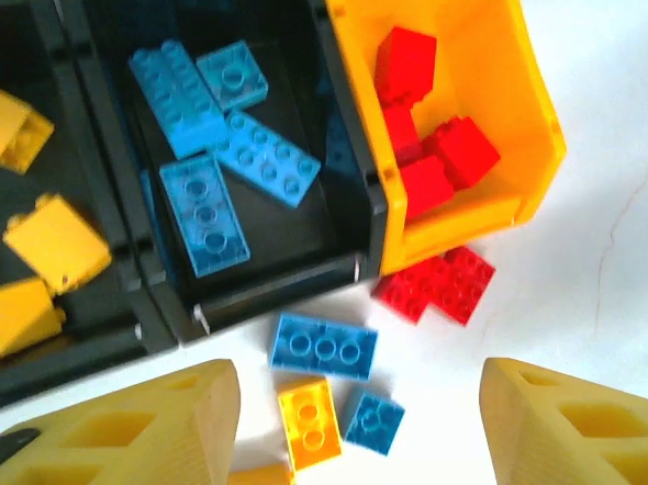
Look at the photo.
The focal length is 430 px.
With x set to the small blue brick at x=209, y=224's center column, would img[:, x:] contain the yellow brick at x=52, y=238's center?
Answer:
no
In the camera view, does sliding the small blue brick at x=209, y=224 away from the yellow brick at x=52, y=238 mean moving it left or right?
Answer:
right
